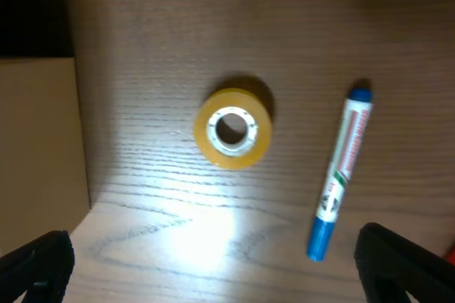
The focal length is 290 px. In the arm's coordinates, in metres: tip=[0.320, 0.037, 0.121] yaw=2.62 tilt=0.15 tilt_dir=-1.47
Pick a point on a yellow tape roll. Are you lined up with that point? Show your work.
Yellow tape roll: at (232, 156)
Where the gripper would land: (223, 143)
Offset right in the image ≈ 0.007 m
Offset up in the image ≈ -0.009 m
Image right, in the arm's axes = (cos(yaw), sin(yaw)) = (cos(2.62), sin(2.62)) = (-0.867, 0.498)
Image up, in the arm's axes = (-sin(yaw), cos(yaw)) = (-0.498, -0.867)
Move = offset right * image right + offset up * image up = 0.007 * (-0.867, 0.498) + (-0.009) * (-0.498, -0.867) = (-0.002, 0.011) m
Goal = tip + move = (0.320, 0.037) + (-0.002, 0.011) = (0.318, 0.048) m
Distance to move = sqrt((-0.002)^2 + 0.011^2) = 0.011 m
Lined up (within 0.02 m)? 0.011 < 0.02, so yes
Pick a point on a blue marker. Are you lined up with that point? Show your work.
Blue marker: at (358, 101)
Where the gripper would land: (223, 143)
Offset right in the image ≈ 0.088 m
Offset up in the image ≈ 0.032 m
Image right, in the arm's axes = (cos(yaw), sin(yaw)) = (cos(2.62), sin(2.62)) = (-0.867, 0.498)
Image up, in the arm's axes = (-sin(yaw), cos(yaw)) = (-0.498, -0.867)
Move = offset right * image right + offset up * image up = 0.088 * (-0.867, 0.498) + 0.032 * (-0.498, -0.867) = (-0.092, 0.016) m
Goal = tip + move = (0.320, 0.037) + (-0.092, 0.016) = (0.228, 0.053) m
Distance to move = sqrt((-0.092)^2 + 0.016^2) = 0.093 m
Lined up (within 0.02 m)? 0.093 >= 0.02, so no
